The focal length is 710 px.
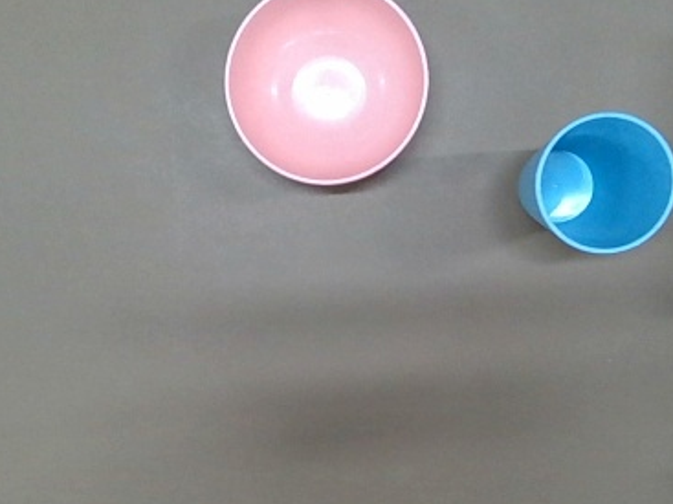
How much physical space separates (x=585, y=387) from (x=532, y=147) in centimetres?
18.7

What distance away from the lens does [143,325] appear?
0.543 metres

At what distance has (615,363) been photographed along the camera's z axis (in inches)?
21.25

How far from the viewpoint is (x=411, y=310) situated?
540 millimetres

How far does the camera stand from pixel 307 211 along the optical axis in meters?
0.536

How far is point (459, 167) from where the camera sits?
53.3 centimetres

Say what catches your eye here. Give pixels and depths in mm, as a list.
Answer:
- blue cup (609, 186): 502 mm
- pink bowl (327, 81): 517 mm

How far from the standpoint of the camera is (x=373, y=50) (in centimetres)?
50.6

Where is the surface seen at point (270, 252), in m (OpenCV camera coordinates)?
(-0.050, 0.000, 0.538)

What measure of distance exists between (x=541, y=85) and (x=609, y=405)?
0.248 metres

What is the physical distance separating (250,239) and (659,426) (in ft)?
1.128

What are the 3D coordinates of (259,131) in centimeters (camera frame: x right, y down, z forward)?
(-5.4, -8.5, 50.3)

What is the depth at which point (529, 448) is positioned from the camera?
54.4cm

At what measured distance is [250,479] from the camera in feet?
1.804

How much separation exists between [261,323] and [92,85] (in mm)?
220
